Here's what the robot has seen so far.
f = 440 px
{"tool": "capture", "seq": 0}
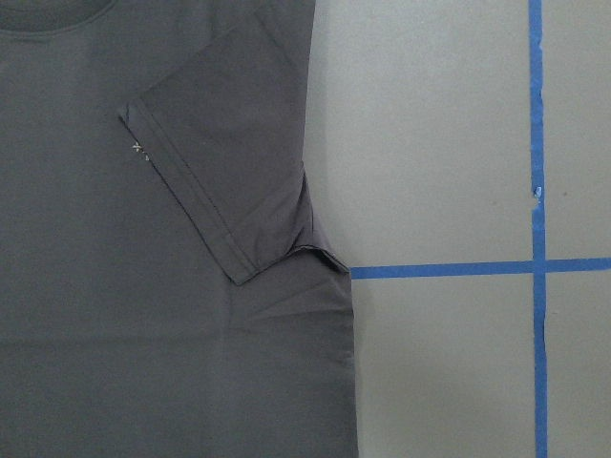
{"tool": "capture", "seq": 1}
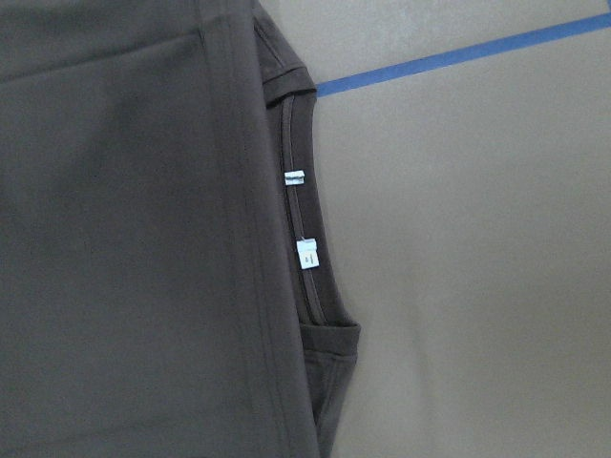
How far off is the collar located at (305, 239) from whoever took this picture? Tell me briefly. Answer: Around 30.2 centimetres.
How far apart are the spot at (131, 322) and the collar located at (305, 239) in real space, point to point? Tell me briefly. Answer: Around 13.4 centimetres, point to point.
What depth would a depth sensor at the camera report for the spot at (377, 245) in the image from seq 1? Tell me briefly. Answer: About 29.7 centimetres from the camera.
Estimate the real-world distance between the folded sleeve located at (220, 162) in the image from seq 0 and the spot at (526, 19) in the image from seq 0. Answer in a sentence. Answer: I'd say 26.7 centimetres.
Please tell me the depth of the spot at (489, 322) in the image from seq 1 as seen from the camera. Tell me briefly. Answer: 28.4 centimetres, roughly.
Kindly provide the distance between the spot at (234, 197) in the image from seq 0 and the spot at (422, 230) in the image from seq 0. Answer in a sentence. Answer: They're about 15.4 centimetres apart.
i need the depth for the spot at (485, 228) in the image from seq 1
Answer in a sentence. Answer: Its depth is about 29.2 centimetres.
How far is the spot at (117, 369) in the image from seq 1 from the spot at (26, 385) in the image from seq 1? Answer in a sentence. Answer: It's about 6.9 centimetres.
